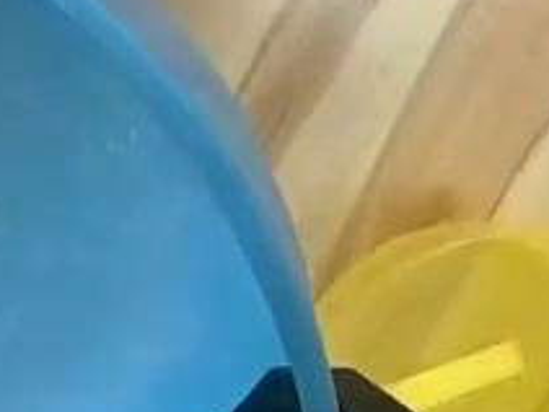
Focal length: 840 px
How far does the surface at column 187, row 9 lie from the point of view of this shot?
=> 22.0 centimetres from the camera.
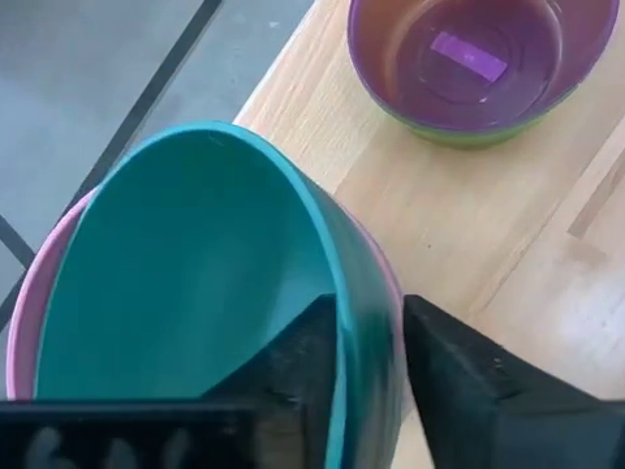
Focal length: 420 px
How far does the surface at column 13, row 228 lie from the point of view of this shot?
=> 167.2 centimetres from the camera.
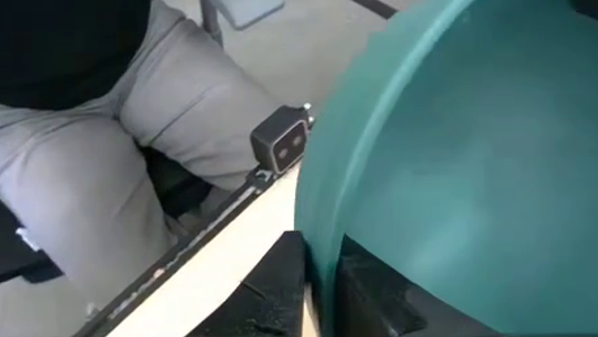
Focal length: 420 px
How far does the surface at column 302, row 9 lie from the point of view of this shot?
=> 175.1 centimetres from the camera.
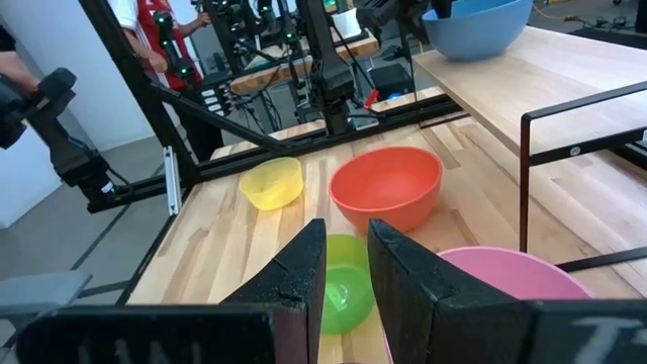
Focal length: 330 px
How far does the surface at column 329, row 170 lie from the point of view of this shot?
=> 64.4 centimetres from the camera.
